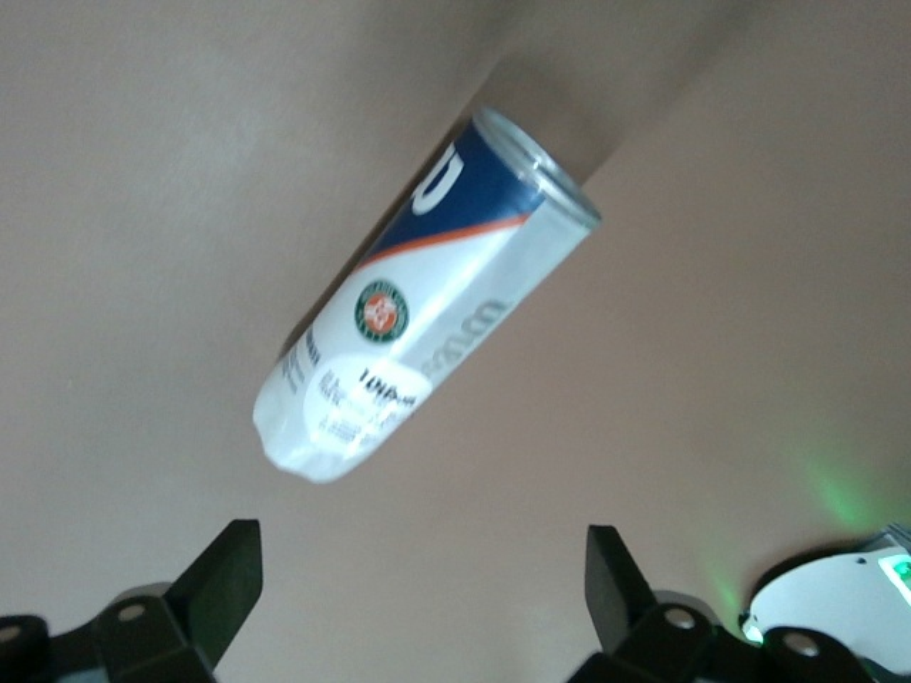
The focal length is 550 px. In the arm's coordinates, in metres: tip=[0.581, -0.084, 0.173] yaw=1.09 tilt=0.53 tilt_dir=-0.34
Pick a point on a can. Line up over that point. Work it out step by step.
Can: at (494, 216)
Spot straight below the gripper: (415, 343)
Offset right in the picture ≈ 0.035 m
Offset up in the picture ≈ 0.060 m
Picture right, in the arm's axes = (cos(yaw), sin(yaw)) = (cos(1.09), sin(1.09)) = (0.462, 0.887)
Picture up, in the arm's axes = (-sin(yaw), cos(yaw)) = (-0.887, 0.462)
Move = offset right × picture right + offset up × picture up = 0.035 × (0.462, 0.887) + 0.060 × (-0.887, 0.462) = (-0.037, 0.059) m
Target = tip + move = (0.581, -0.084) + (-0.037, 0.059) = (0.544, -0.025) m
Distance to move = √((-0.037)² + 0.059²) = 0.070 m
Lined up before moving (within 0.02 m)? 0.070 ≥ 0.02, so no
